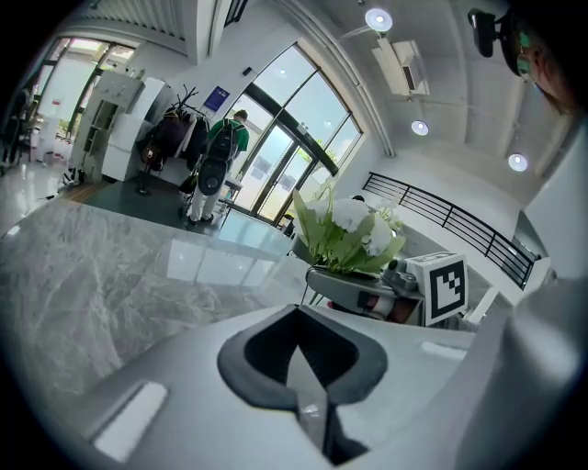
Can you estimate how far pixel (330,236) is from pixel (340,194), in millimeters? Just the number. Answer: 4838
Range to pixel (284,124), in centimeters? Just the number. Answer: 278.3
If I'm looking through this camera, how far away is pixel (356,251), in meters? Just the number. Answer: 0.156
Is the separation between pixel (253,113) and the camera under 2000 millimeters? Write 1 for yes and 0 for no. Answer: 0
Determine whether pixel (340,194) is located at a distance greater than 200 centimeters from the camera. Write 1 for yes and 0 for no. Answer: 1
